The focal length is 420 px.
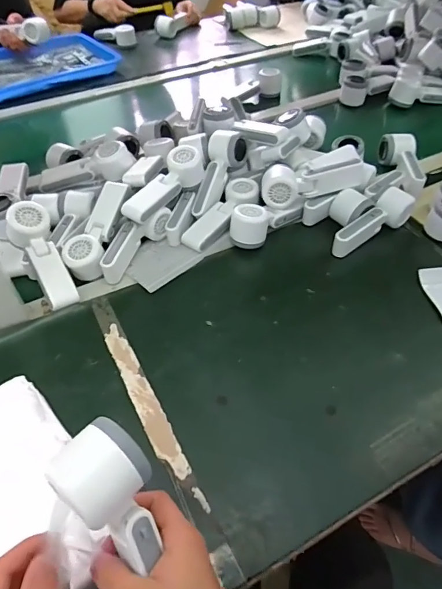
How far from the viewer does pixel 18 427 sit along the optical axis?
1.477 feet

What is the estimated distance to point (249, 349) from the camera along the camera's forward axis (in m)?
0.575

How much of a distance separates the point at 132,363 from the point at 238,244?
0.262 metres

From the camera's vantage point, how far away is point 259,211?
664mm

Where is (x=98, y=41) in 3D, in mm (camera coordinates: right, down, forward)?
(-390, -805, 1353)

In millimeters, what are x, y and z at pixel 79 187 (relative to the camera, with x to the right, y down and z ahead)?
(-245, -186, 735)

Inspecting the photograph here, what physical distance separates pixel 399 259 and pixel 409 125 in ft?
1.673

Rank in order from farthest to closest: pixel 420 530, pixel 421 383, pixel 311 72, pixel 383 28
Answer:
pixel 311 72
pixel 383 28
pixel 420 530
pixel 421 383

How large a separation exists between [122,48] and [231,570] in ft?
4.582

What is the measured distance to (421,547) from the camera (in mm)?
1025

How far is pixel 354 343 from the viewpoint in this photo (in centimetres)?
58.0

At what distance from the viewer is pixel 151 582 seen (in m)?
0.299

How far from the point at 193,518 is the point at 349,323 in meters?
0.325

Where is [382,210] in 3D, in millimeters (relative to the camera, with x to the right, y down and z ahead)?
(256, -133, 676)

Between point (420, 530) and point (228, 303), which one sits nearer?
point (228, 303)

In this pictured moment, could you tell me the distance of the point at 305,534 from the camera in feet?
1.375

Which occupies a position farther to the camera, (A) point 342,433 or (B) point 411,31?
(B) point 411,31

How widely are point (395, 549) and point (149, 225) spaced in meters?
1.013

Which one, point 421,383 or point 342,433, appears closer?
point 342,433

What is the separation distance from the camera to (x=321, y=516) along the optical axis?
16.97 inches

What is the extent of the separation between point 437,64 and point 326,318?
0.820m

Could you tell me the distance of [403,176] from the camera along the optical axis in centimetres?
75.2

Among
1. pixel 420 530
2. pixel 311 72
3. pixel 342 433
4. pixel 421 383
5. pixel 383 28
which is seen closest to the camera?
pixel 342 433
